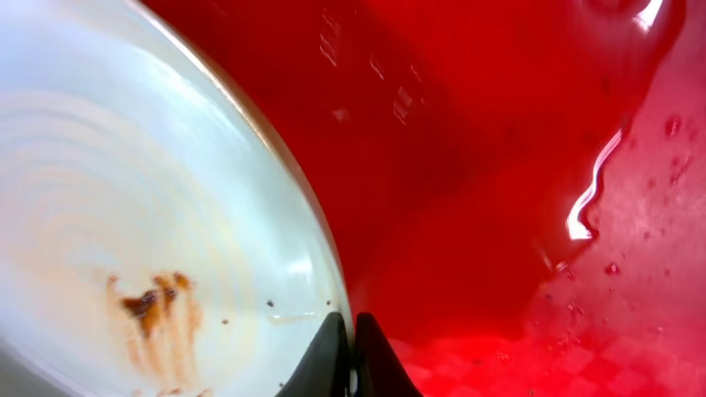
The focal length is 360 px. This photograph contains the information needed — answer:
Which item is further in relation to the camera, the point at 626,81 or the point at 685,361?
the point at 685,361

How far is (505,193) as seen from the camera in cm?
11.1

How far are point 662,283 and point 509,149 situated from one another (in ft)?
0.241

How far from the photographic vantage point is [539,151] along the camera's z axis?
10.5cm

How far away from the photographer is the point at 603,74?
0.096 m

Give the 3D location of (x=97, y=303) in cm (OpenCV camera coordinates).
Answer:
(-8.5, 3.6, 11.9)

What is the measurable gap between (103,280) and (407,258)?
100 mm

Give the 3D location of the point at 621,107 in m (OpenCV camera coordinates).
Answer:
(0.076, -0.025, 0.098)

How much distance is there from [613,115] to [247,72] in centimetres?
10.4

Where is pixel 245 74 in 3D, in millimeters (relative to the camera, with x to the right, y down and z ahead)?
(-30, -35, 102)

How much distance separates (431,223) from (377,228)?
0.018 metres

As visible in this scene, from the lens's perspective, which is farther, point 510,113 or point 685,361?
point 685,361

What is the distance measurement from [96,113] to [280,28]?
0.054 meters

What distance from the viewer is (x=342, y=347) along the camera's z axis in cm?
7.8

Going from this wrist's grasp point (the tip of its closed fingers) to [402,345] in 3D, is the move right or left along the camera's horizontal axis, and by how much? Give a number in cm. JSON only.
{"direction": "right", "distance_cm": 2.0}

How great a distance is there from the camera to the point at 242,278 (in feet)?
0.337

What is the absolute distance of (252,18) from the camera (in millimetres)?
97

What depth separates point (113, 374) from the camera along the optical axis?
0.131 metres

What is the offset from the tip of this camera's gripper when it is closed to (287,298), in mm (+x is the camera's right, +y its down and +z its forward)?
(-18, -6, 7)

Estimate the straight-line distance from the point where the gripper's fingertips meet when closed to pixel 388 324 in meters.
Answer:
0.044

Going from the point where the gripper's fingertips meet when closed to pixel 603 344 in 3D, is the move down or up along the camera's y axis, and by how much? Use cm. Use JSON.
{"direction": "down", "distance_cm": 1.9}

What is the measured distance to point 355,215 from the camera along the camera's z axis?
11.7cm

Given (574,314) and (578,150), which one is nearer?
(578,150)

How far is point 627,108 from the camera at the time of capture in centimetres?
9.8

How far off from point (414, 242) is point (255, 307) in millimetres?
54
